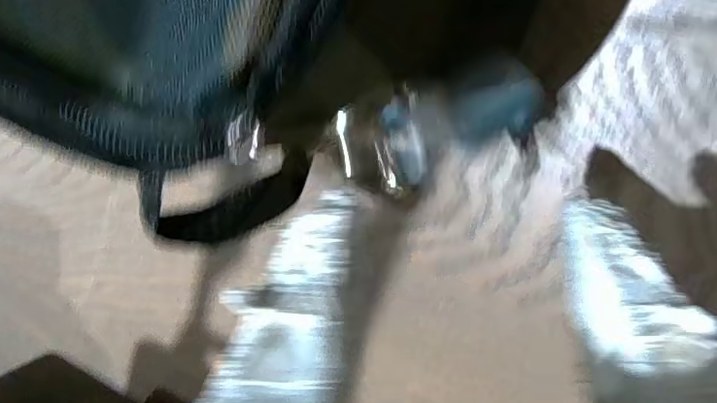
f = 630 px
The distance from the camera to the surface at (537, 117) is 272 millimeters.
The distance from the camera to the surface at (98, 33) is 160 millimeters.
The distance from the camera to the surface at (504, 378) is 308 millimeters.
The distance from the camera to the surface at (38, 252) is 467 millimeters.
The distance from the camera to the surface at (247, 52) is 145 millimeters.
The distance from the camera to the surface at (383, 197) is 321 millimeters.
